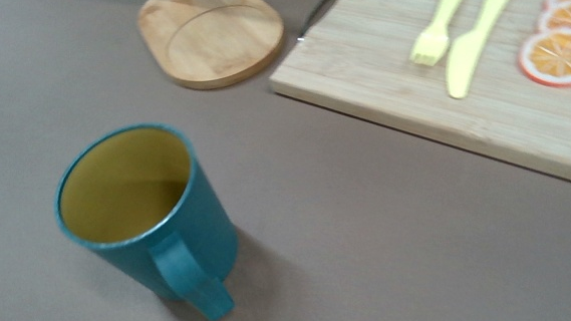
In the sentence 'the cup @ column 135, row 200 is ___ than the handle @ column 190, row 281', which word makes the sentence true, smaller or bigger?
Bigger

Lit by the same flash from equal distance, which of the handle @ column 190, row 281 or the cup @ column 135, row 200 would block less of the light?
The handle

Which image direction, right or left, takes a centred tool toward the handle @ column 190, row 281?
Left

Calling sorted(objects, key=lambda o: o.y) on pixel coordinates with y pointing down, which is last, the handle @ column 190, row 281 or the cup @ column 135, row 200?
The handle

